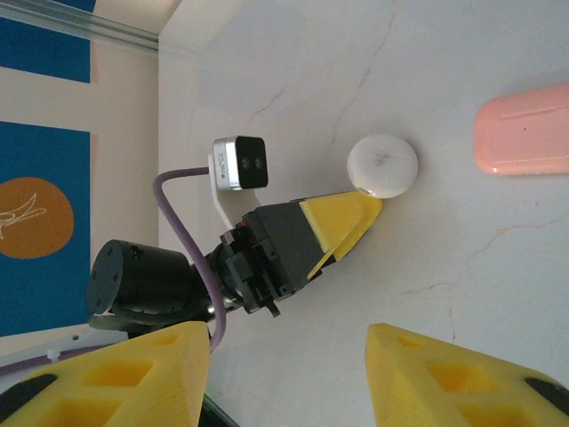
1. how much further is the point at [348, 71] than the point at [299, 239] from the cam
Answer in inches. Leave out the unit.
3.2
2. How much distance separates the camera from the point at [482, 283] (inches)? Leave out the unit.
8.5
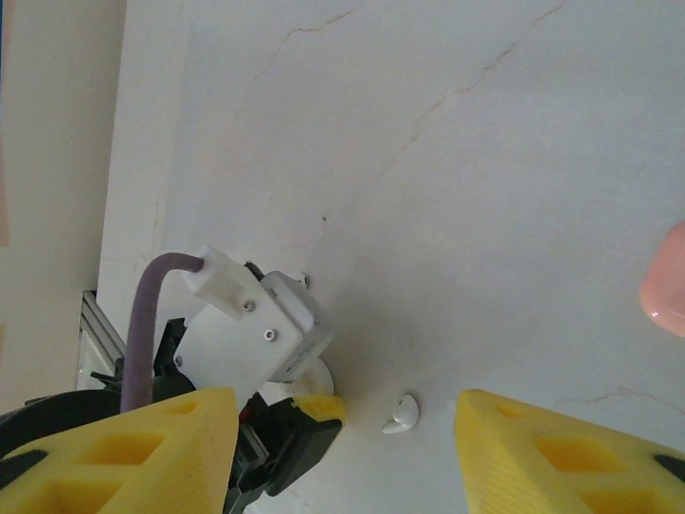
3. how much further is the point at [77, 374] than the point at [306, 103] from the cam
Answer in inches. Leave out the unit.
17.9
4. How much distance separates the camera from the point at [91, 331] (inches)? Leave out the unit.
27.9
